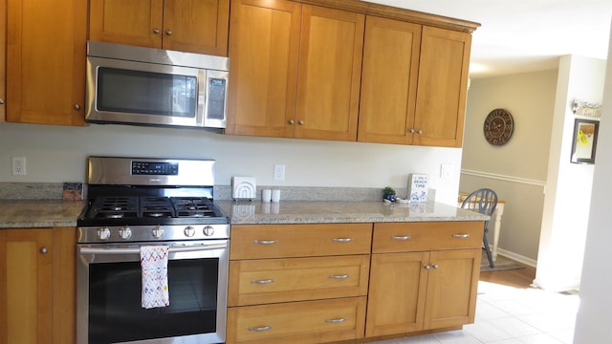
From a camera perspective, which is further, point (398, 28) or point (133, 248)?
point (398, 28)

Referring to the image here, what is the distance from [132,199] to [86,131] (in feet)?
1.62

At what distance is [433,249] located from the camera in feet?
9.30

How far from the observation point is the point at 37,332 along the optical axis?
2.12 m

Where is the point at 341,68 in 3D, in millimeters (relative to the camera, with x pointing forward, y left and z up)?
(2828, -234, 676)

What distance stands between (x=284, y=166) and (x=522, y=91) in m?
3.68

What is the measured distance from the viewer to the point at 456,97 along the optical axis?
10.3 ft

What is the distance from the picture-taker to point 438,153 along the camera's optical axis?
350cm

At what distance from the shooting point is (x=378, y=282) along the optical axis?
2721 millimetres

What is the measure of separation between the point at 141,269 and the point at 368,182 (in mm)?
1763

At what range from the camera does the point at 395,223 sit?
2719 millimetres

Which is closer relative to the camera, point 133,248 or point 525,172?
point 133,248

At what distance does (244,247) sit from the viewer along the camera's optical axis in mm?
2393

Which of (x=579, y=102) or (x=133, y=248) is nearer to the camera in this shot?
(x=133, y=248)

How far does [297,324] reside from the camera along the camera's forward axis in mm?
2555

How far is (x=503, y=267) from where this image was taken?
16.1 feet

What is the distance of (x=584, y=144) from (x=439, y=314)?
256cm

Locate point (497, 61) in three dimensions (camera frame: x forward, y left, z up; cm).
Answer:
(462, -204, 118)

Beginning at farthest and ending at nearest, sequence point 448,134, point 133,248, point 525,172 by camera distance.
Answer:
point 525,172 → point 448,134 → point 133,248

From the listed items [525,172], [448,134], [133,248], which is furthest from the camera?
[525,172]

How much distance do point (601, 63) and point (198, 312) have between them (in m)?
4.31

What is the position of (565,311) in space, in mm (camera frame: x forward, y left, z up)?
(3691, -2208, -1191)

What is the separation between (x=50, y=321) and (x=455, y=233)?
2.40 meters
